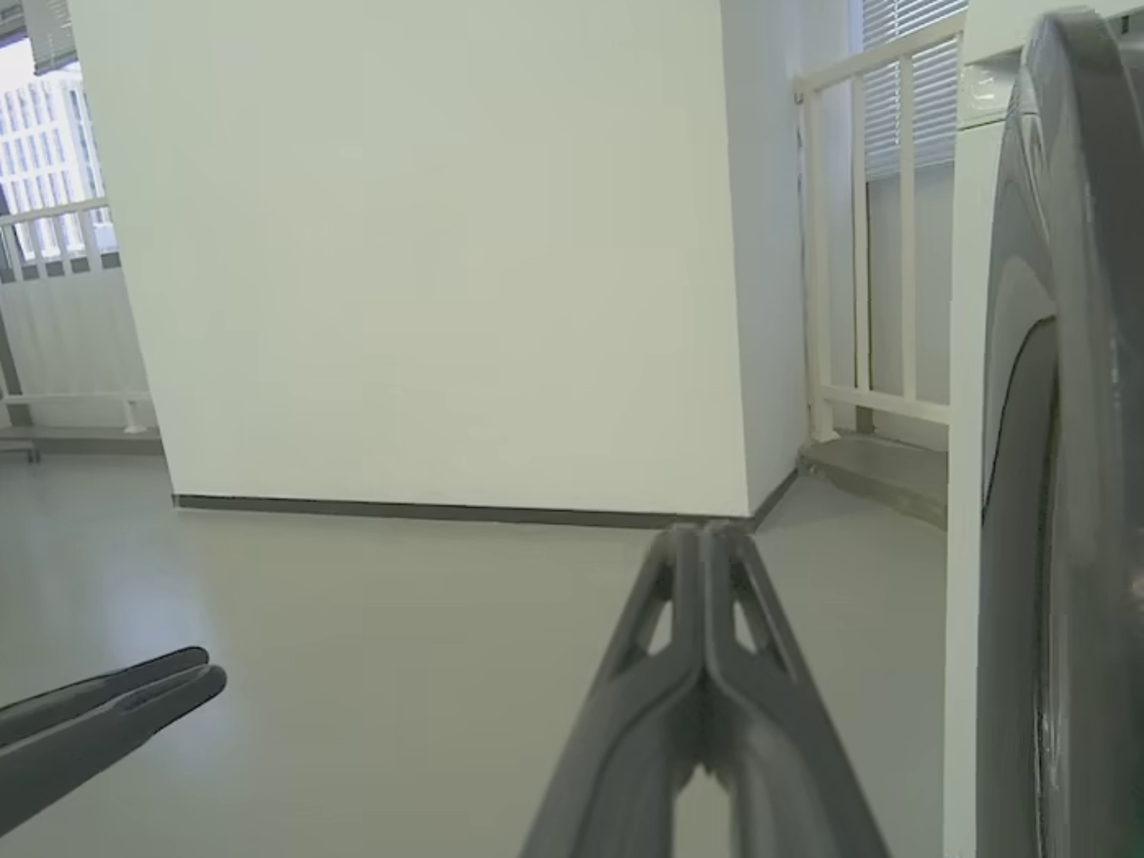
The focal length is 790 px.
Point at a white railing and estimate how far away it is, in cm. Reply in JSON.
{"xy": [898, 53], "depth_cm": 141.8}
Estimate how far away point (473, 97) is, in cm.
158.1
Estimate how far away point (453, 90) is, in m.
1.59
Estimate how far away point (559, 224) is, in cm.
162.3
